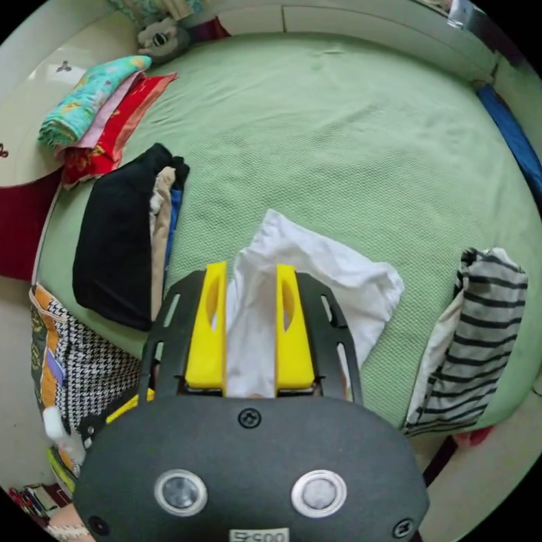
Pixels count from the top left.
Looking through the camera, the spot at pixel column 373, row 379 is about 288 millimeters away.
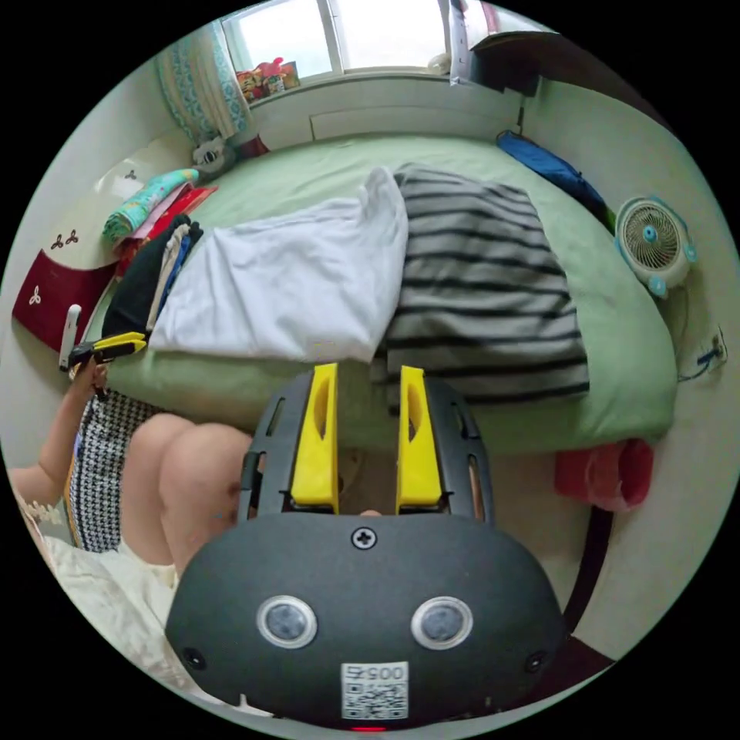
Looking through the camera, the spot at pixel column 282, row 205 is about 445 millimeters away.
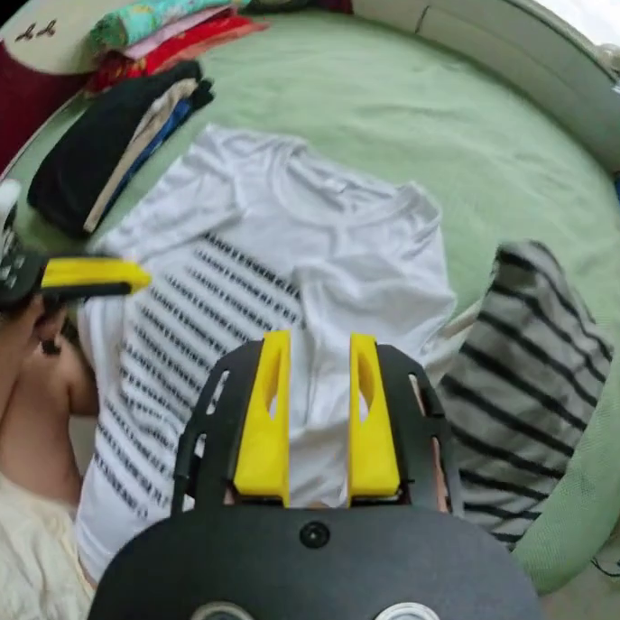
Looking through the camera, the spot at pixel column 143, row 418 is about 252 millimeters away.
